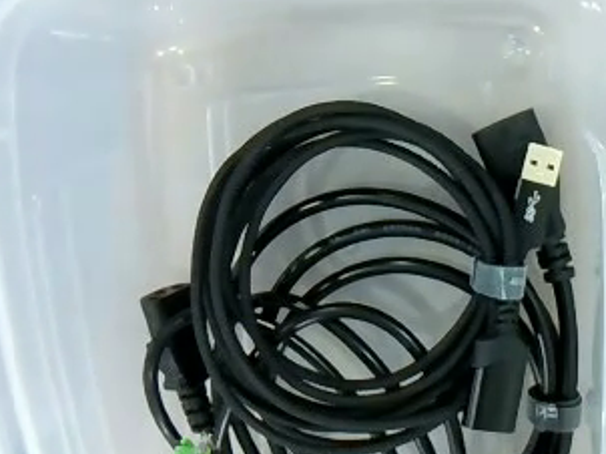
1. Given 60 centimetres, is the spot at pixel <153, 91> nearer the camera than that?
yep
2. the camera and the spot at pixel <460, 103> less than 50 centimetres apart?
yep
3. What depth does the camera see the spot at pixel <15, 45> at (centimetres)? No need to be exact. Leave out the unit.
22
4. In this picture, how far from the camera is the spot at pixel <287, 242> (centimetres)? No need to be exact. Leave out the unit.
29
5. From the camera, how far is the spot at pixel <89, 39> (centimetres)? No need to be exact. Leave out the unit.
25
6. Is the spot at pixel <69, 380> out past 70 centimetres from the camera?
nope
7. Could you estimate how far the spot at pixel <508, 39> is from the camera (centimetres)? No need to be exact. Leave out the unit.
25
